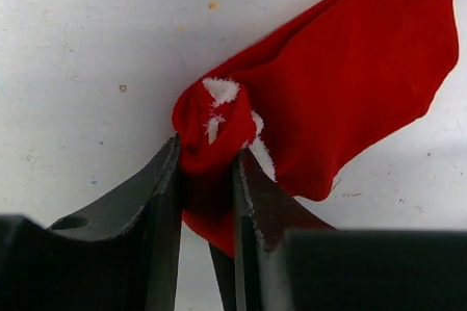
Input: How far ahead along the tool axis is the socks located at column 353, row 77 from the TCP?
Output: About 3.7 cm
Input: Which way is the socks from the gripper, left or right?
Output: Right
